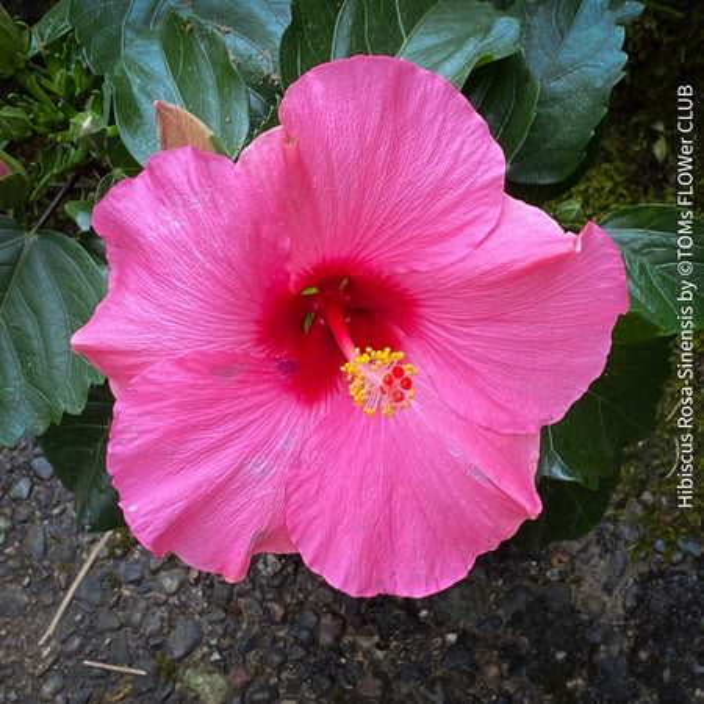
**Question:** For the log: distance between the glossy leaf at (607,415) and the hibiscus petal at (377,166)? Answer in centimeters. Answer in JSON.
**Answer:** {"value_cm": 15.2}

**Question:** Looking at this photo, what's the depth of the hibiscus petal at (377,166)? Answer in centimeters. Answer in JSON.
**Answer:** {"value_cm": 28.6}

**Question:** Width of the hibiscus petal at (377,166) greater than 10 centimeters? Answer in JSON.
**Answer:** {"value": false}

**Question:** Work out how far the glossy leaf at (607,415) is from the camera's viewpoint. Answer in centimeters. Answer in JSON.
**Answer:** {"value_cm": 40.4}

